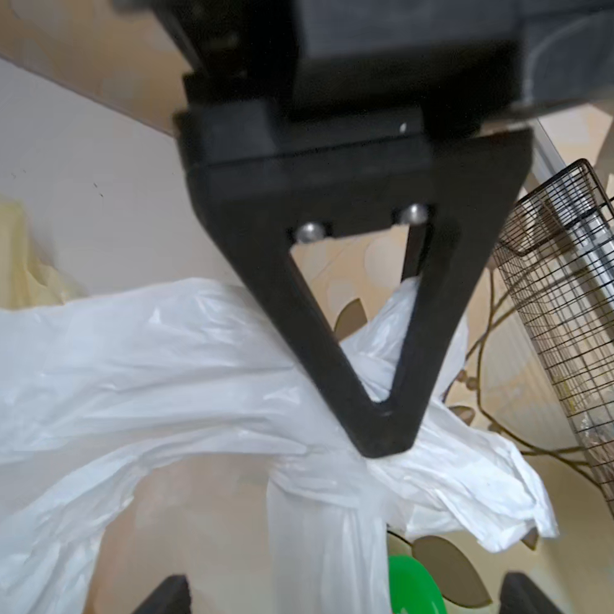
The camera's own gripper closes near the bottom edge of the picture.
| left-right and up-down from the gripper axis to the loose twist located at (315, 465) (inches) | left 0.3, then up 0.2 |
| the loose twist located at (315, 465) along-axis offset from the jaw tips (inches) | 1.5 |
